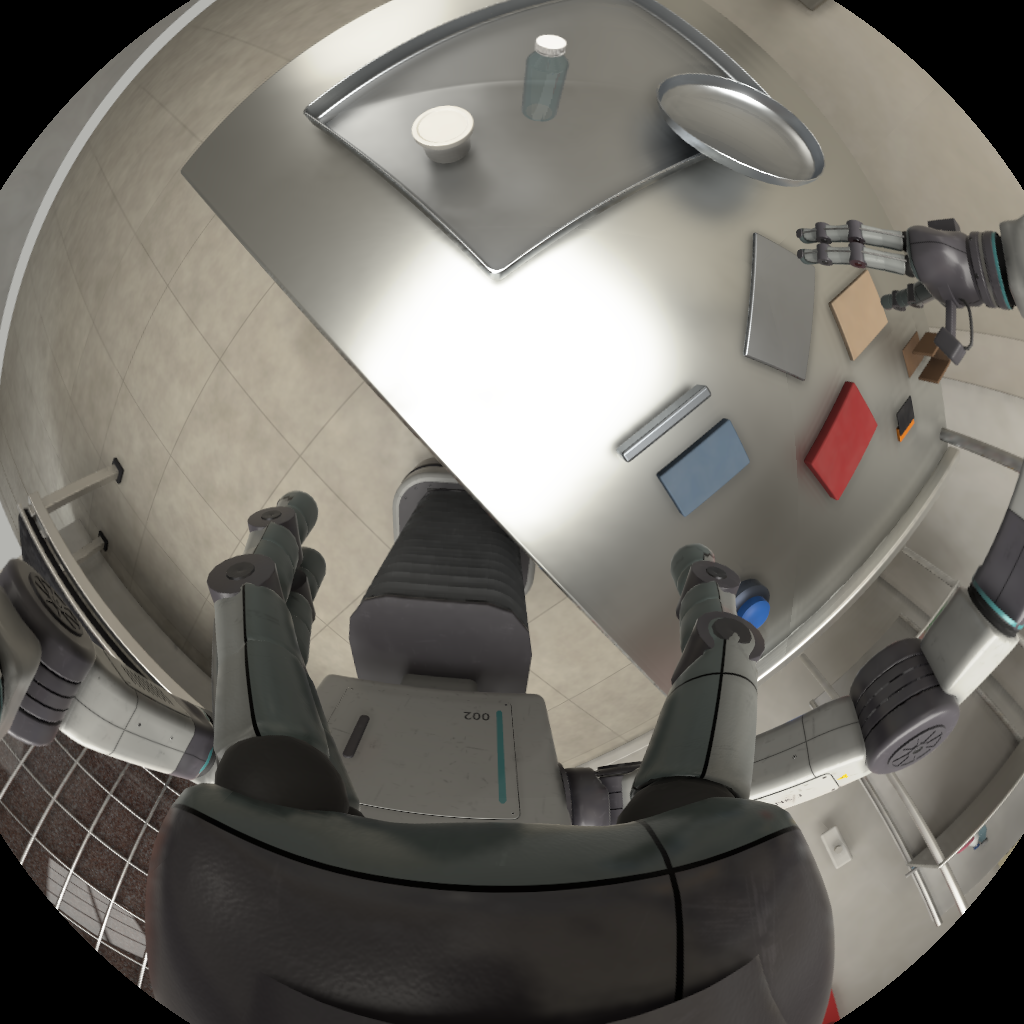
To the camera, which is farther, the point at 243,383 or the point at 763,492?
the point at 243,383

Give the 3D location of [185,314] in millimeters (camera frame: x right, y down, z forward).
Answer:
(-1466, -887, 990)

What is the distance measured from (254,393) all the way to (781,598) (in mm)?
1773

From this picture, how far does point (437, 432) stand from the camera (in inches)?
15.58

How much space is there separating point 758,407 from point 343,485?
53.69 inches

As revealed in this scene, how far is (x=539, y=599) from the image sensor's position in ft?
5.078

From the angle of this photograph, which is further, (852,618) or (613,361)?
(852,618)

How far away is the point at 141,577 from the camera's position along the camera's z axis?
1.491 metres

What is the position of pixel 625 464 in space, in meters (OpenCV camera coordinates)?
(0.135, -0.056, 0.416)

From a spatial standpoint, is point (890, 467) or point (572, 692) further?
point (572, 692)

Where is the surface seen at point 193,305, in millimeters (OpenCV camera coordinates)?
(-1408, -913, 982)

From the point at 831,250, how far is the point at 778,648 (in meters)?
0.667

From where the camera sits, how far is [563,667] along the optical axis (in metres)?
1.715

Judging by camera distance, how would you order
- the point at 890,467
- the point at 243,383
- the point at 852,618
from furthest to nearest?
the point at 852,618, the point at 243,383, the point at 890,467

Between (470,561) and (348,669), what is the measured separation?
1504 millimetres

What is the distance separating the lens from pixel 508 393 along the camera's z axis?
38.2cm

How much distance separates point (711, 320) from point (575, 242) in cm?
18.4

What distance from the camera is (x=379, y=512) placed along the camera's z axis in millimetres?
1376

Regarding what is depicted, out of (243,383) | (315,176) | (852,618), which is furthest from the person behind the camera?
(852,618)

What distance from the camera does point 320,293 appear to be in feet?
1.071

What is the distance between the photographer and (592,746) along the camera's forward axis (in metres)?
2.033

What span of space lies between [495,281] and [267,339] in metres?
1.280

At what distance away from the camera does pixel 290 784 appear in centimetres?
2.8
